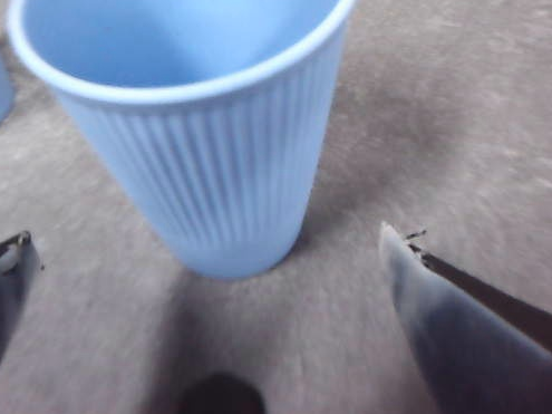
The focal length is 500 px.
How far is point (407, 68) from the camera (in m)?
0.239
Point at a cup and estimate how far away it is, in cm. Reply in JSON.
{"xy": [193, 96], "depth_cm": 9.7}
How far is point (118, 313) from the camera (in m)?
0.181
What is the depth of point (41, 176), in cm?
22.7
